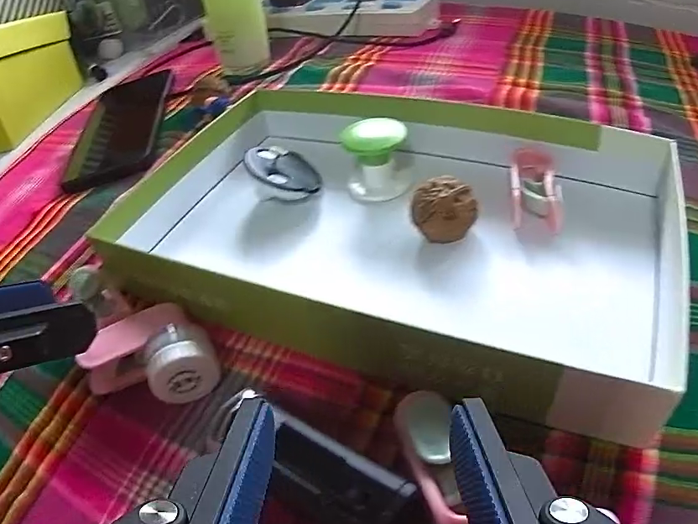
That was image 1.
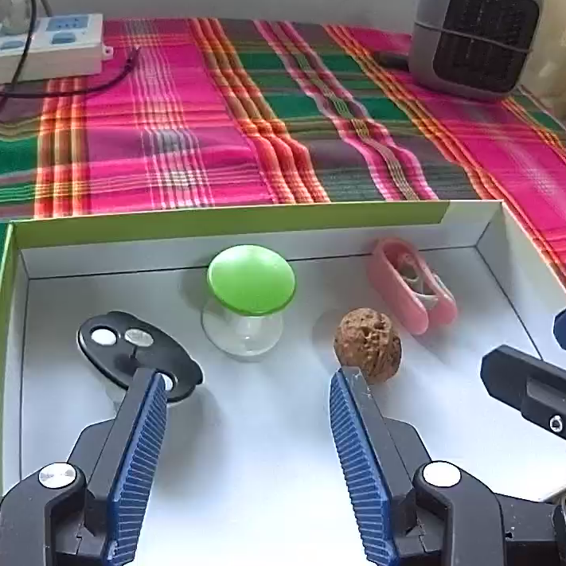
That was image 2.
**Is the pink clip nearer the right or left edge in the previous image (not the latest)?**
right

